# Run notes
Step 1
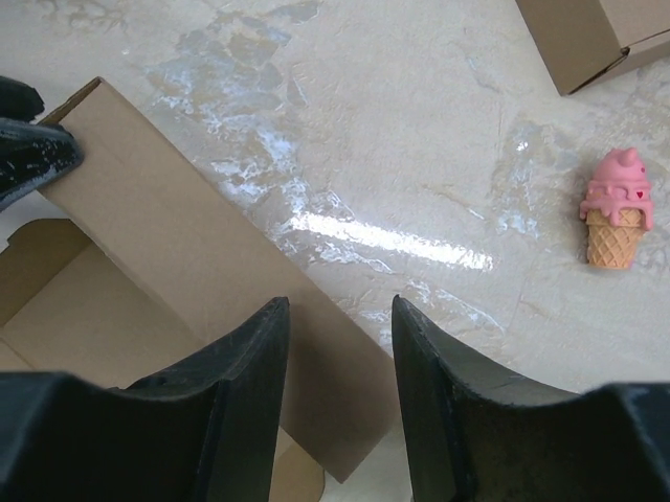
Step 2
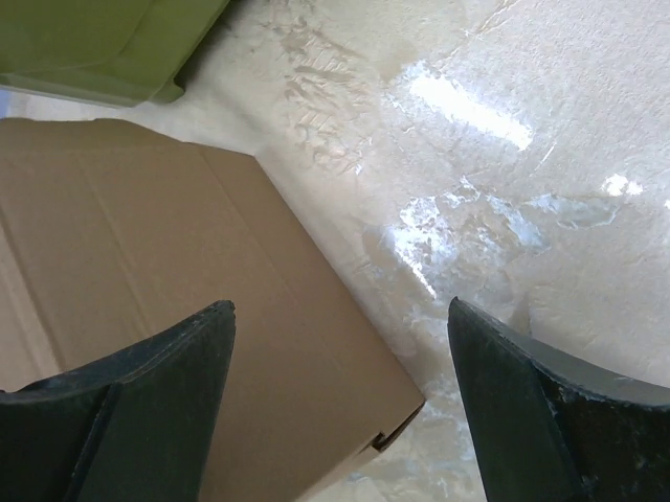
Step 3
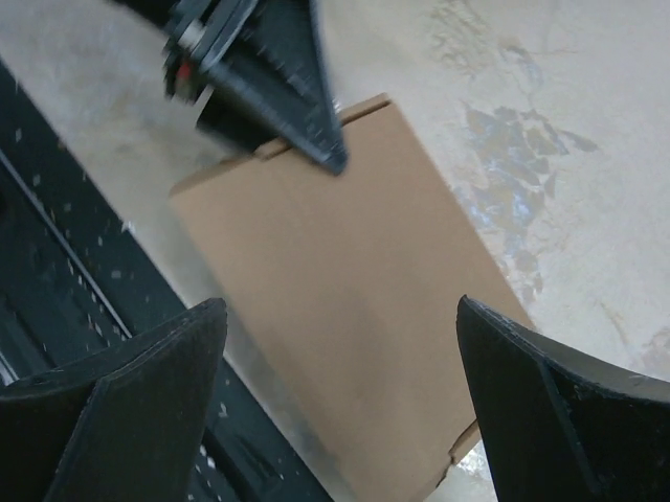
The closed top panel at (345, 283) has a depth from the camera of 20 centimetres.
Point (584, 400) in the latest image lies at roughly 7 centimetres from the camera.
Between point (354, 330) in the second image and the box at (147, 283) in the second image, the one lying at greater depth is point (354, 330) in the second image.
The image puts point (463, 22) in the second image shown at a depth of 19 centimetres.
